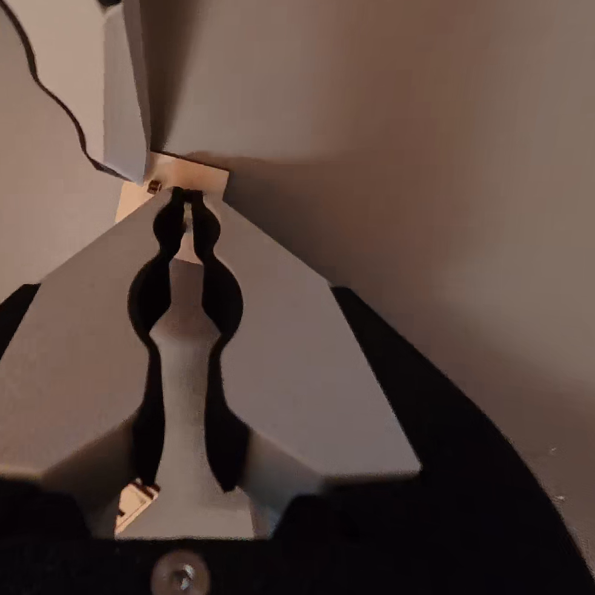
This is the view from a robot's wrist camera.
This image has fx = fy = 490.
Distance from camera to the spot at 591,549: does it exceed 0.4 meters? Write 1 for yes and 0 for no.
Answer: 0
Distance from camera to the spot at 119,29: does it exceed 0.16 meters? Write 1 for yes and 0 for no.
Answer: 0
Distance from camera to the spot at 343,451: does it exceed 0.04 meters? Write 1 for yes and 0 for no.
Answer: 1
Distance from camera to the spot at 300,39: does it exceed 0.06 meters? Write 1 for yes and 0 for no.
Answer: 1
